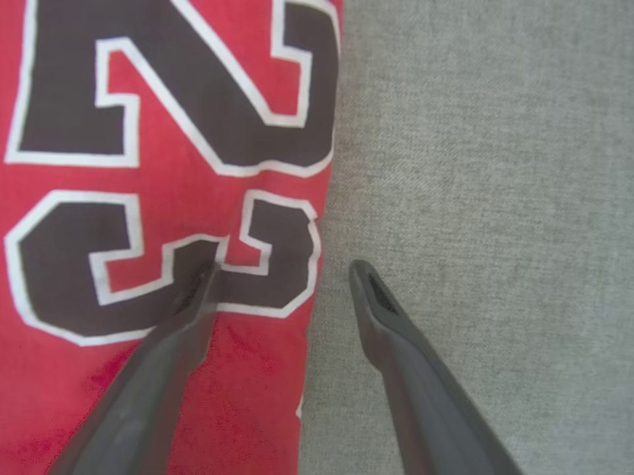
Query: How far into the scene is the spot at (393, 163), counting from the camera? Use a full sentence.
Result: In this image, the depth of the spot at (393, 163) is roughly 10.8 centimeters.
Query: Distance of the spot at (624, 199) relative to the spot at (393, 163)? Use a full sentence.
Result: A straight line from the spot at (393, 163) to the spot at (624, 199) would be 7.9 centimeters long.
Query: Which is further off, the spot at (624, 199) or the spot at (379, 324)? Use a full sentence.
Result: Between the spot at (624, 199) and the spot at (379, 324), the object deeper in the scene is the spot at (624, 199).
